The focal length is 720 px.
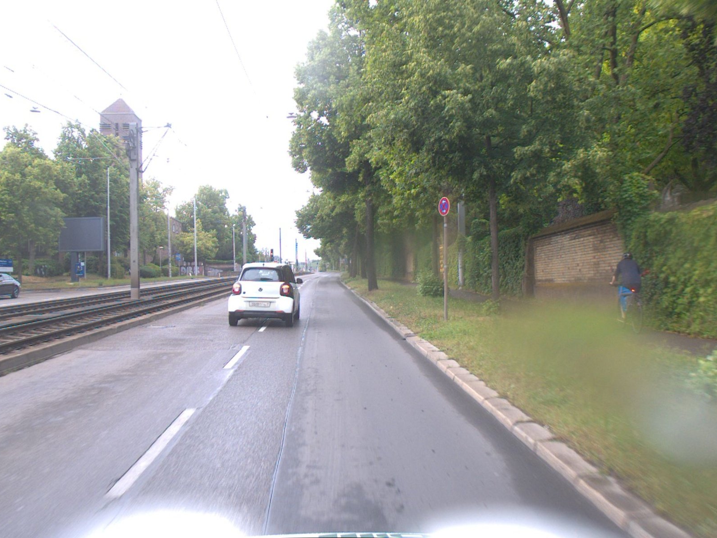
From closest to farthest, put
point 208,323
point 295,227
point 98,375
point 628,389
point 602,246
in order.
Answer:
point 628,389
point 98,375
point 208,323
point 602,246
point 295,227

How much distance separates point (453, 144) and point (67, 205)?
178 feet

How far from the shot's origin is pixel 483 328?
14.6 meters

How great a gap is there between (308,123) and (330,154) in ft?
5.55

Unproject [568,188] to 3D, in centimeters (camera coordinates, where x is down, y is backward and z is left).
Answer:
(-173, -1643, -473)

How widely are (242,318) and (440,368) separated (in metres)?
7.28

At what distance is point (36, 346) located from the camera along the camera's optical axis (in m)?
13.6

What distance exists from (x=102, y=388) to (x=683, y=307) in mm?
11126

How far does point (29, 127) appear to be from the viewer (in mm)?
61580

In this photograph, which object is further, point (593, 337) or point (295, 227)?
point (295, 227)

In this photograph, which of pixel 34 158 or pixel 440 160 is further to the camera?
pixel 34 158

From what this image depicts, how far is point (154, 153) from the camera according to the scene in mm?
31156

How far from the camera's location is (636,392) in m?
7.44

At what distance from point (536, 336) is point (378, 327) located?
19.0 ft

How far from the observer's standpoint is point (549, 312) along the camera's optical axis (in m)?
20.5

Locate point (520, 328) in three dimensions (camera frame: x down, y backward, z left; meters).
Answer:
(1.09, -14.05, -3.11)

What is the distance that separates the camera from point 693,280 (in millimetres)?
14709

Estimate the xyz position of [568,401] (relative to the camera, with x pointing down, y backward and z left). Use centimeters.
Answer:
(128, -742, -213)

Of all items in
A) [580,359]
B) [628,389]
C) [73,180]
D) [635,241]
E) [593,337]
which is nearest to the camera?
[628,389]

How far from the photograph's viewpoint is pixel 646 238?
16826 millimetres

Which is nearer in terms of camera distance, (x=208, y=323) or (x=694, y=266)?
(x=694, y=266)

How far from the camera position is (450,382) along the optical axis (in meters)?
9.79

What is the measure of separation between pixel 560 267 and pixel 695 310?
8972mm
